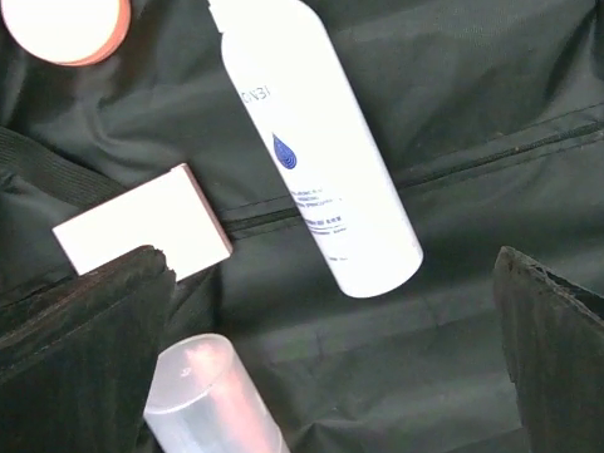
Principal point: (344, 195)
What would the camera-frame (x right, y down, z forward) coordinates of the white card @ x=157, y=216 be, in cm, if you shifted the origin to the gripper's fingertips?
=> (-8.9, -0.6, 12.3)
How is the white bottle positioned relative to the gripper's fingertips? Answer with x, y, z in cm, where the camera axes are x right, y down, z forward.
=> (-2.0, -7.1, 6.2)
